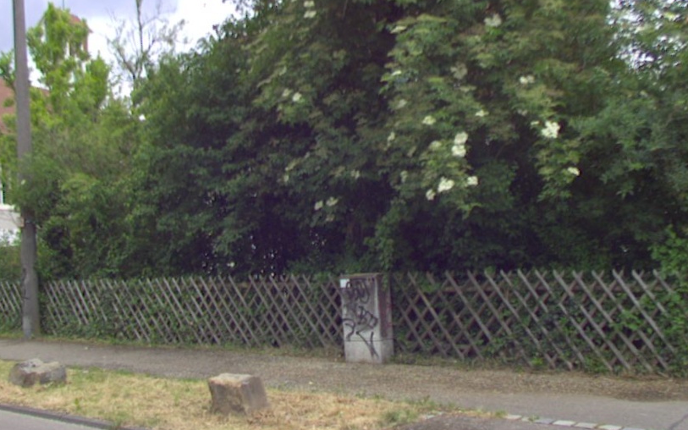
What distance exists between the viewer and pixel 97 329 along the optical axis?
15344 mm

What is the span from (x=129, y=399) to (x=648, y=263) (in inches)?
256

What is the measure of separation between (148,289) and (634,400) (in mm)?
8865

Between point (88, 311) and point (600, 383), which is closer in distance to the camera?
point (600, 383)

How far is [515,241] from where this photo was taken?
11.0m

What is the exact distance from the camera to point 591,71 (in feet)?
34.9

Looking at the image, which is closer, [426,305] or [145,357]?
[426,305]

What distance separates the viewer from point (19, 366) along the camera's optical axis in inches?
483

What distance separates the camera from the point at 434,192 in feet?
30.7

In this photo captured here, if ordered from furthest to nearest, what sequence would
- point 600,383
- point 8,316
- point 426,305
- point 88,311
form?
point 8,316, point 88,311, point 426,305, point 600,383

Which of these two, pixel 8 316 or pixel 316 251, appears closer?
pixel 316 251

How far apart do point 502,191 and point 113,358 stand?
6.93m

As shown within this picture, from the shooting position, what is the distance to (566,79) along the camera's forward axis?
9645 millimetres

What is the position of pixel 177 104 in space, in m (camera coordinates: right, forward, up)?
(-2.57, 12.92, 1.65)

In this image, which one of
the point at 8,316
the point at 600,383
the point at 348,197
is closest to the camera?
the point at 600,383

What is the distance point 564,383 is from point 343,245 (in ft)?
13.7

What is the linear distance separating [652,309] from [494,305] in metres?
1.80

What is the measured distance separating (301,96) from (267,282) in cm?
529

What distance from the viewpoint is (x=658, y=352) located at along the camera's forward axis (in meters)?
9.56

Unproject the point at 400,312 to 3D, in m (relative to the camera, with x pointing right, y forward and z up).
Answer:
(0.75, 11.40, -1.28)

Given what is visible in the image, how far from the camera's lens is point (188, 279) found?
48.2 feet

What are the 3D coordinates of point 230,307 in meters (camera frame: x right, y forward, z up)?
(-1.83, 13.36, -1.45)

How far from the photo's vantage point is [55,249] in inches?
644
